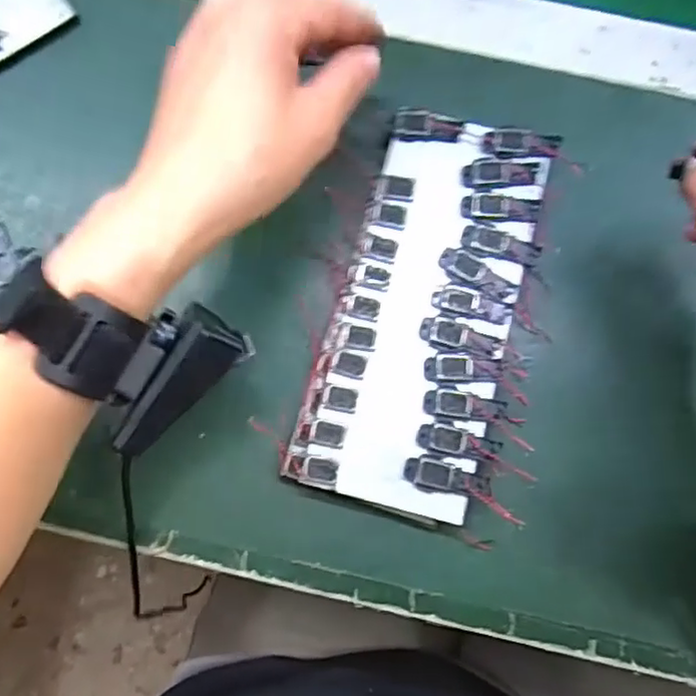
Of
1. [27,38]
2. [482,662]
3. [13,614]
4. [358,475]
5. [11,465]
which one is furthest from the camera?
[13,614]

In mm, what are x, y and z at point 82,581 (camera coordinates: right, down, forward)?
(-420, 369, 1020)

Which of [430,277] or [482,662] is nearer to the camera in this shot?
[430,277]

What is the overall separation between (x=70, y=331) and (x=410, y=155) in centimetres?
20.0

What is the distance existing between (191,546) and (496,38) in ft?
1.05

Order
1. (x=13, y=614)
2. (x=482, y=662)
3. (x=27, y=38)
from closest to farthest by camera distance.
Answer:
1. (x=27, y=38)
2. (x=482, y=662)
3. (x=13, y=614)

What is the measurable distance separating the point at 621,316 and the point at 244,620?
0.33 meters

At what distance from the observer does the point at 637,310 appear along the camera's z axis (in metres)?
0.36

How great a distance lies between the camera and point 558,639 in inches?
12.78

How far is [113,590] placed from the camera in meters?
0.99

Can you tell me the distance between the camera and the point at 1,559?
0.873 feet

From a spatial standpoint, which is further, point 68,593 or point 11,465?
point 68,593

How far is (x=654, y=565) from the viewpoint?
329 mm

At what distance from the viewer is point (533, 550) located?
0.33 metres

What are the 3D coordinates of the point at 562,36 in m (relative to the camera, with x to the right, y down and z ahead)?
(0.117, -0.171, 0.380)

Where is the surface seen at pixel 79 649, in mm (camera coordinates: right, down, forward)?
(-401, 450, 958)

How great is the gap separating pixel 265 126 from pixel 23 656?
102.9 cm

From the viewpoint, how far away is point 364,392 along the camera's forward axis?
32.9cm

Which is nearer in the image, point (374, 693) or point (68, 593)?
point (374, 693)

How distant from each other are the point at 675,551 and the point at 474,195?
20.2 centimetres

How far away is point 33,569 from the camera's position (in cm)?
100.3

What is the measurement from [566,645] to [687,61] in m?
0.32

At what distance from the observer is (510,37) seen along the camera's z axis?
15.00 inches
